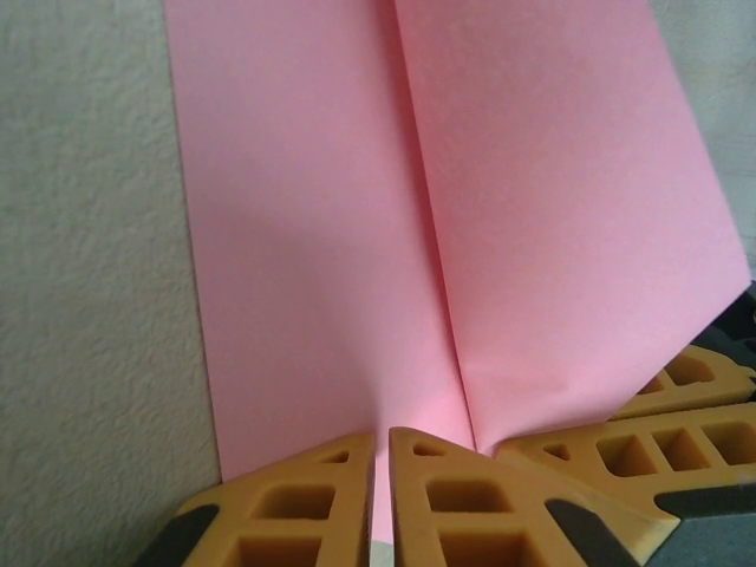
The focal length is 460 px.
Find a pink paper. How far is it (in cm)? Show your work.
Location: (588, 245)
Endpoints: (435, 225), (714, 176)
Size in pixels = sqrt((714 - 435)**2 + (225 - 176)**2) = 283 px
Actual size ~ 5.3 cm
Depth = focal length * actual size / size in pixels = 460 * 5.3 / 283 = 8.6 cm
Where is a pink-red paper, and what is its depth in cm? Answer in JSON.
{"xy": [575, 217], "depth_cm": 9.0}
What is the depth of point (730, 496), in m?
0.09
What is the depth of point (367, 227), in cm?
7.6
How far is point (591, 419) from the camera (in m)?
0.11
